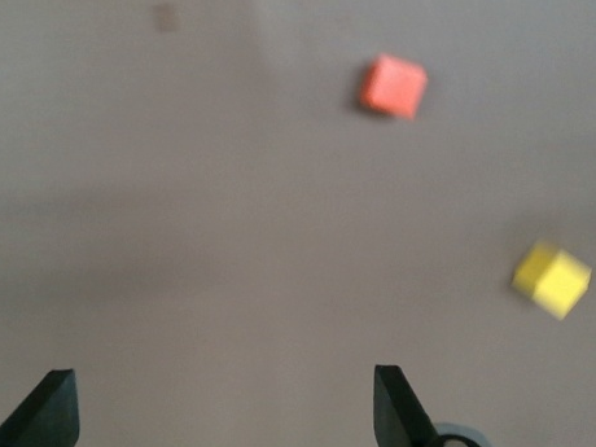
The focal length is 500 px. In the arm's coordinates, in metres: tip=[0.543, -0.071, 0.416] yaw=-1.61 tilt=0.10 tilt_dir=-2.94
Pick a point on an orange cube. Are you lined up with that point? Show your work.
Orange cube: at (395, 83)
Going straight down, the gripper lands at: (242, 172)
Gap right in the picture ≈ 0.162 m
Gap up in the picture ≈ 0.096 m
Picture right, in the arm's axes = (cos(yaw), sin(yaw)) = (cos(-1.61), sin(-1.61)) = (-0.039, -0.999)
Picture up, in the arm's axes = (-sin(yaw), cos(yaw)) = (0.999, -0.039)
Move = gap right * picture right + gap up * picture up = 0.162 * (-0.039, -0.999) + 0.096 * (0.999, -0.039) = (0.090, -0.166) m
Goal = tip + move = (0.543, -0.071) + (0.090, -0.166) = (0.633, -0.237) m
Length of the move = sqrt(0.090^2 + (-0.166)^2) = 0.189 m
Lined up (within 0.02 m)? 0.189 >= 0.02, so no
